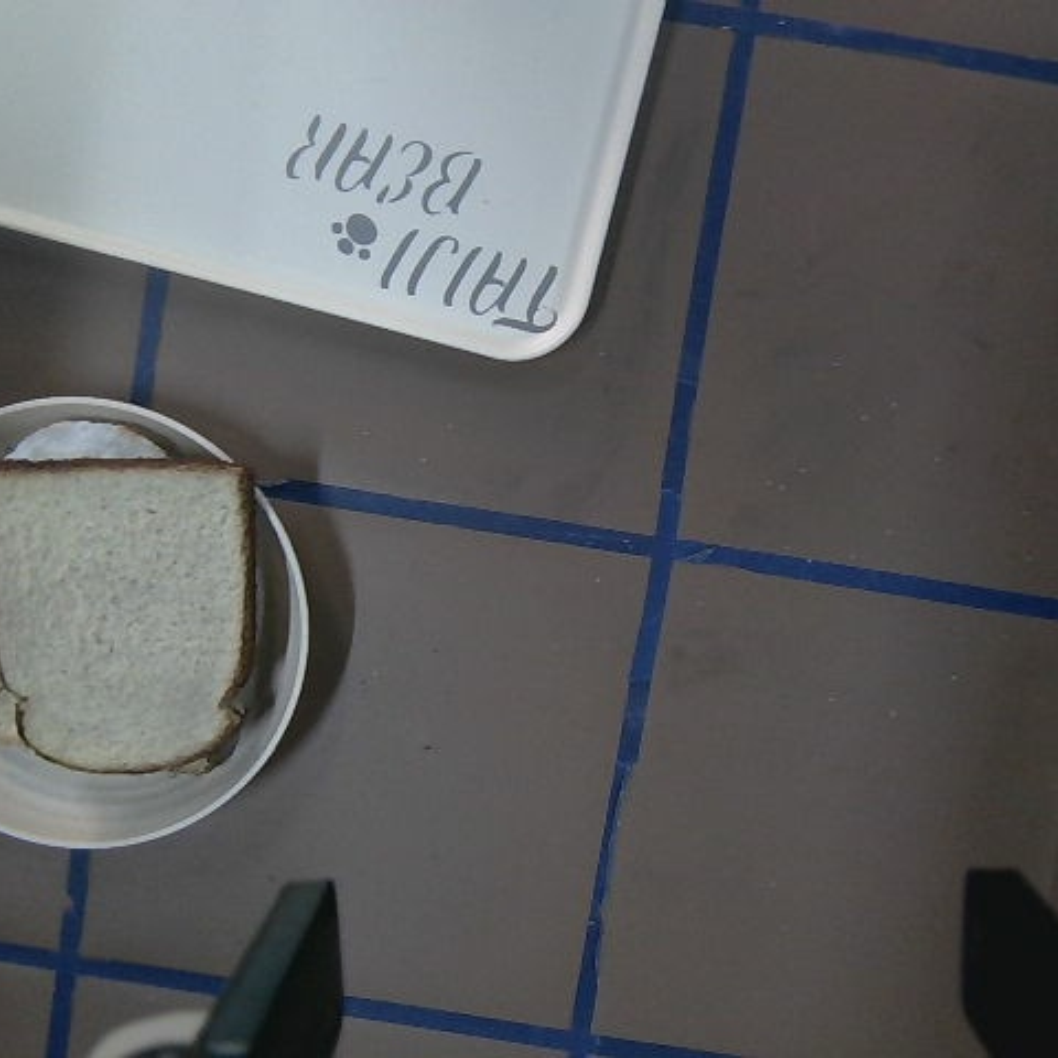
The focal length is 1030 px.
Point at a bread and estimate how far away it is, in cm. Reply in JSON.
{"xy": [120, 563], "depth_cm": 43.1}
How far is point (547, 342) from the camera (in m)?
0.455
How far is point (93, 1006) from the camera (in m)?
0.486
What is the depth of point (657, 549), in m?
0.470
